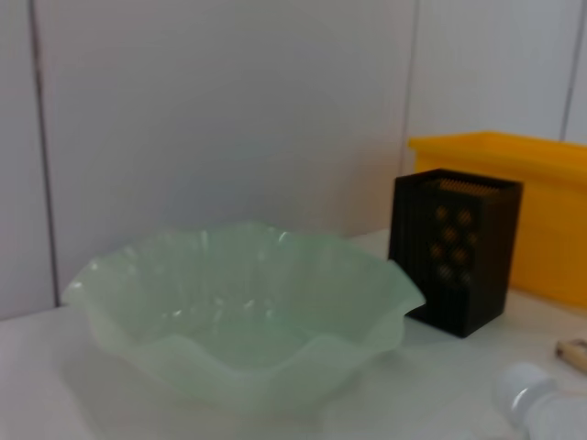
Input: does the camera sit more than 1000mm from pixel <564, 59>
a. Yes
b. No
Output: b.
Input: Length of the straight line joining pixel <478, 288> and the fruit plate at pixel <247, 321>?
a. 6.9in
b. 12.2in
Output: a.
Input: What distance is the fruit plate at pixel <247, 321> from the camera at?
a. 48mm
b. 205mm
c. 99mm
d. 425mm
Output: d.
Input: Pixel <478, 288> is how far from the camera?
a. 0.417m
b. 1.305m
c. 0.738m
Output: a.
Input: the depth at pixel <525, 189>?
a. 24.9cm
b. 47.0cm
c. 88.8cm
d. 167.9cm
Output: b.
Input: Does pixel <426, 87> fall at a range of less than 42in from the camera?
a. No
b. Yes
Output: b.
